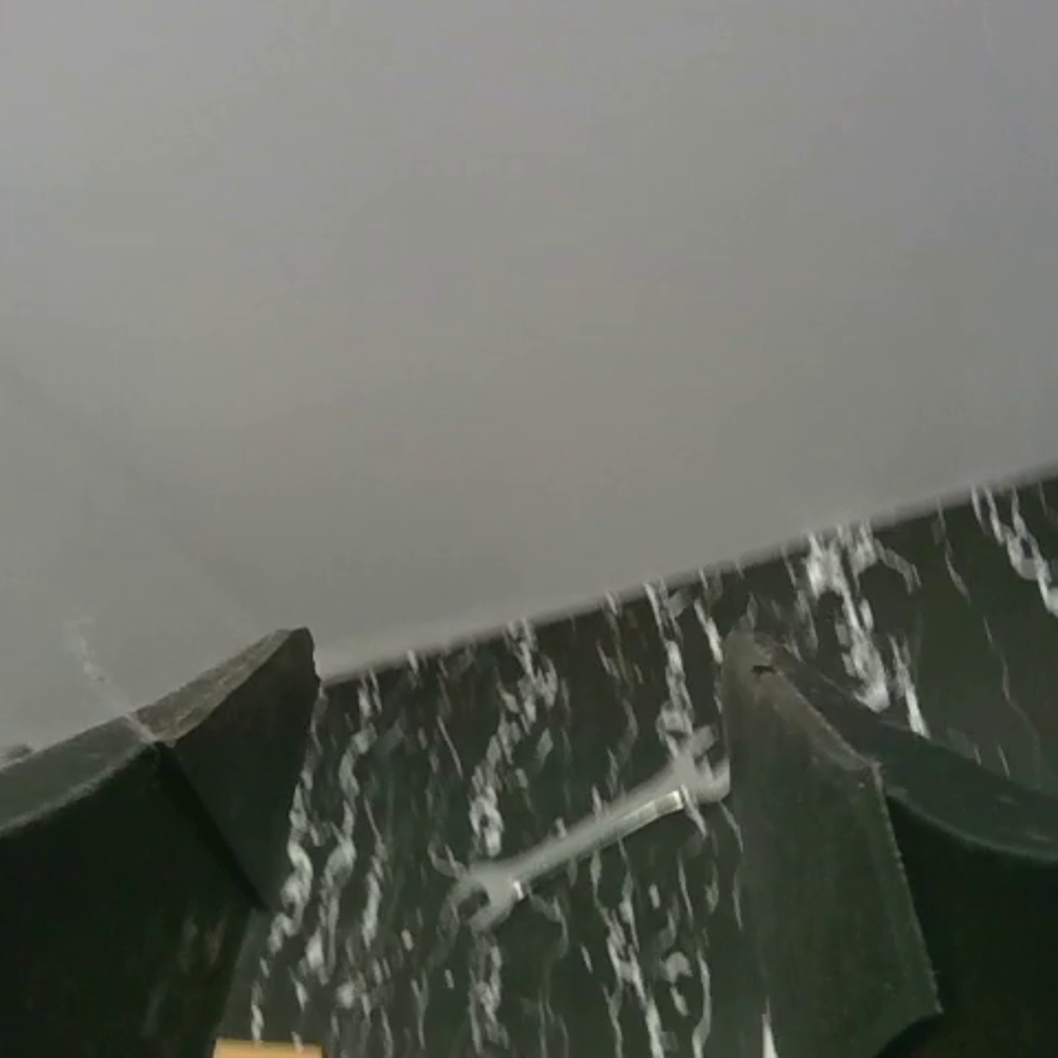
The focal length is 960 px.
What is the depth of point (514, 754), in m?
0.749
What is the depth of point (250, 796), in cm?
11.7
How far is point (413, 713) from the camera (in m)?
0.819
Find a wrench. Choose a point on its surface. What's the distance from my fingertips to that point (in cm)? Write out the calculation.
Where the fingertips would meet: pixel (510, 652), depth ≈ 14.9 cm
Wrench: pixel (693, 783), depth ≈ 66.7 cm
Forward = object depth − fingertip depth = 66.7 − 14.9 = 51.8 cm
Right of the fingertips ≈ 10.0 cm
Down from the fingertips ≈ 15.3 cm
Distance = √(forward² + right² + down²) = √(51.8² + 10.0² + 15.3²) = 54.9 cm
